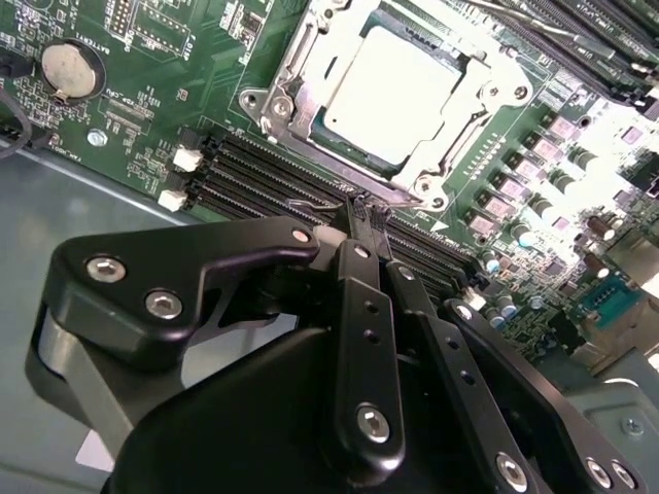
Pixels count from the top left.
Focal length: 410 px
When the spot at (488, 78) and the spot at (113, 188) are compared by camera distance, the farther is the spot at (113, 188).
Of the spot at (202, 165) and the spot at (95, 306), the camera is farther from the spot at (202, 165).
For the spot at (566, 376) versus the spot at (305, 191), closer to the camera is the spot at (305, 191).
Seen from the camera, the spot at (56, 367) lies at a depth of 3 in.
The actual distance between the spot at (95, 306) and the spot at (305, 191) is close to 5 in.
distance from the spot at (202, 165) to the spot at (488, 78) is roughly 5 in
